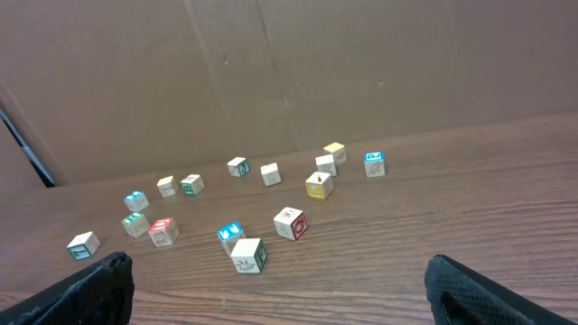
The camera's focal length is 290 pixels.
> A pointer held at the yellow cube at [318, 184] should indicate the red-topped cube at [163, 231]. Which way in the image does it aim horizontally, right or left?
left
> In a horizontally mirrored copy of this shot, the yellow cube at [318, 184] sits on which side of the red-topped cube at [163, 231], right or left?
left
